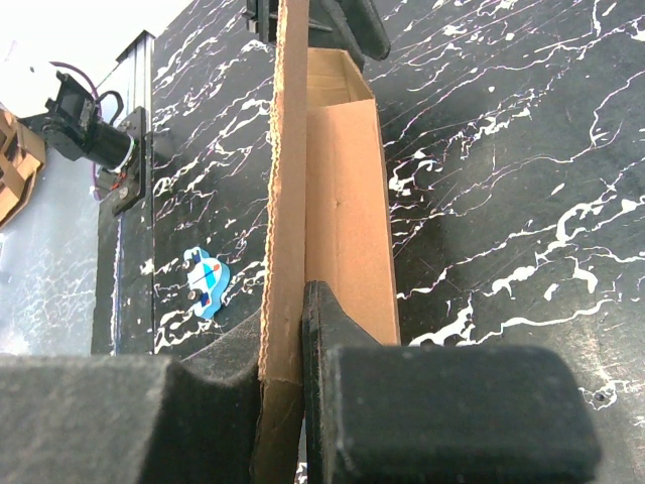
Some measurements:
Seen from the camera, the point at (x=504, y=87) lies at a depth of 30 centimetres.
The direct distance between the point at (x=431, y=138) and the point at (x=567, y=276) works out to 15 centimetres.
The point at (x=61, y=276) sits 63 centimetres from the camera.
Comparing the point at (x=431, y=138) with the point at (x=585, y=220), the nearer to the camera is the point at (x=585, y=220).
The distance from the camera to the point at (x=181, y=59) exceeds that to the point at (x=567, y=276) by 40 centimetres.
The point at (x=225, y=85) sits 54 centimetres from the camera.
The vector from the point at (x=585, y=220) to the point at (x=504, y=87) has a length of 12 centimetres.
